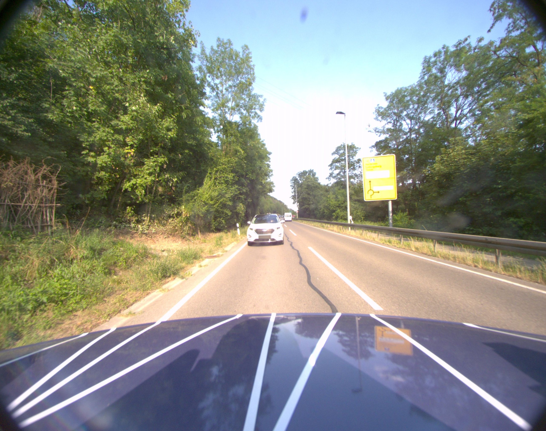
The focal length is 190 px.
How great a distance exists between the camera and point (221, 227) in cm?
1520

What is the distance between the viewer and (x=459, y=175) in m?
9.38

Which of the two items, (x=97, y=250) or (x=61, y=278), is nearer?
(x=61, y=278)

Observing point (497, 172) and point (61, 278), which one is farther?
point (497, 172)

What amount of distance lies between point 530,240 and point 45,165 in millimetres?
17370

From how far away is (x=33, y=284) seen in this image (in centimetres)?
368

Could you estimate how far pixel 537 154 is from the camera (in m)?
7.28

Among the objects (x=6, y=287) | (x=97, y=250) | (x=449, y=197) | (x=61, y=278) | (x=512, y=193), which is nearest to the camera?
(x=6, y=287)

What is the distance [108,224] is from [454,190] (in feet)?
54.6

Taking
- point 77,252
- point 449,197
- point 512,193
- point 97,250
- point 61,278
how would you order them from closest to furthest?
point 61,278 < point 77,252 < point 97,250 < point 512,193 < point 449,197

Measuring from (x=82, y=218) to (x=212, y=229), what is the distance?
6.71 m

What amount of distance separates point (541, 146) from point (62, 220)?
1868 centimetres

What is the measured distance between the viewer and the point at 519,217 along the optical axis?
26.5 feet

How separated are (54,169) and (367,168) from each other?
16.7 meters

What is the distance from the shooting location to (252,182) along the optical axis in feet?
76.4

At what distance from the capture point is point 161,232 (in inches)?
380

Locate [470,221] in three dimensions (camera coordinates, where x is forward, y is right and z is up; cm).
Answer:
(1008, 1032, -22)

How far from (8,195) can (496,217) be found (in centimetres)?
1713

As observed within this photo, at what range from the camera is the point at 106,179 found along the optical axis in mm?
7575

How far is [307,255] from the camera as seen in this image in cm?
782

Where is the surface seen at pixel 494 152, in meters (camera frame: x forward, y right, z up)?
(8.01, 9.21, 2.74)

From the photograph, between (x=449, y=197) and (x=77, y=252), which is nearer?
(x=77, y=252)

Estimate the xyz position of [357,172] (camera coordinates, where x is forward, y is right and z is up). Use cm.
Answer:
(3898, 1688, 913)
